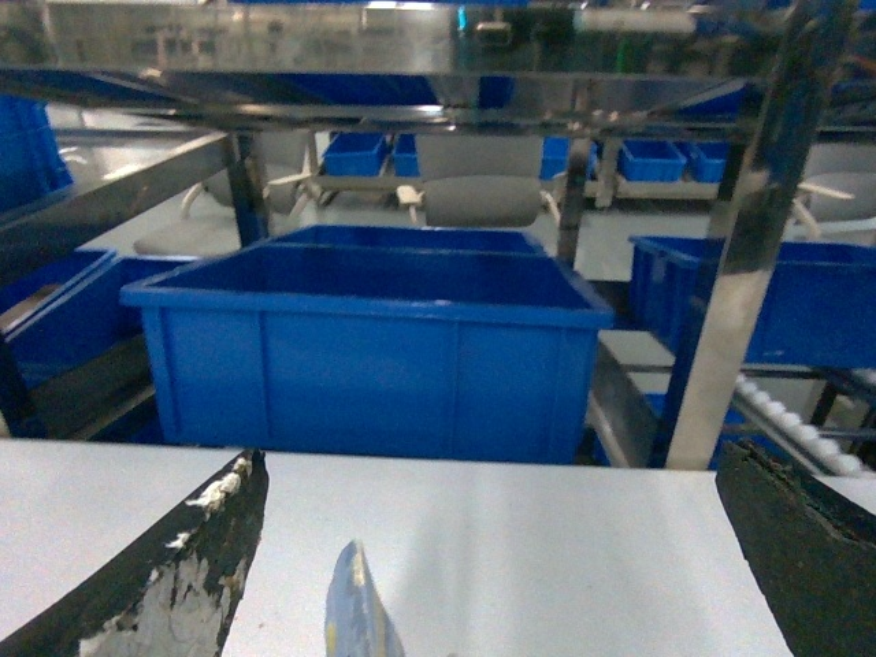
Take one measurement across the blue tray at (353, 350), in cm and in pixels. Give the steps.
Actual size: about 42.9 cm
Edge pixels: (148, 341), (593, 362)
Apparent size = sqrt((593 - 148)^2 + (362 - 341)^2) = 445 px
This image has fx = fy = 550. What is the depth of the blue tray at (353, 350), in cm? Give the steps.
Distance from the camera = focal length * actual size / apparent size = 550 * 42.9 / 445 = 53.0 cm
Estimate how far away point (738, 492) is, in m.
0.099
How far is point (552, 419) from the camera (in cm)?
54.2
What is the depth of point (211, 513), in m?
0.079
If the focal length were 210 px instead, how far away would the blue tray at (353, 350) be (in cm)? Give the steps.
Distance from the camera = focal length * actual size / apparent size = 210 * 42.9 / 445 = 20.2 cm
